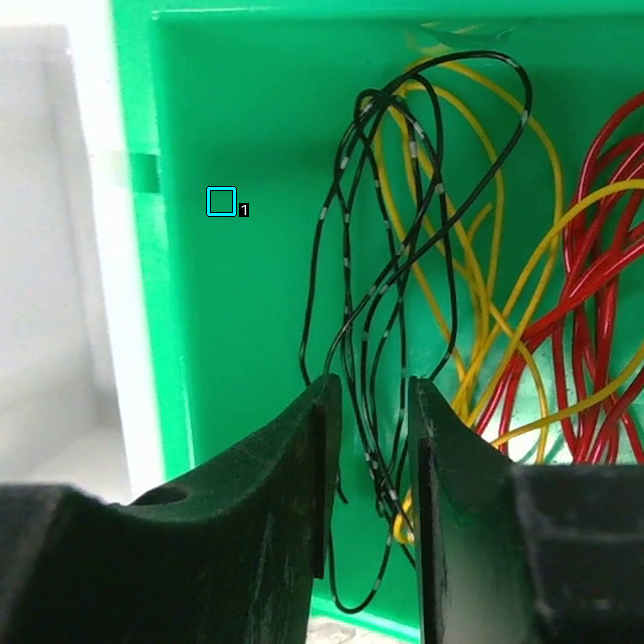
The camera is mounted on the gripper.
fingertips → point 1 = 2.4 inches.
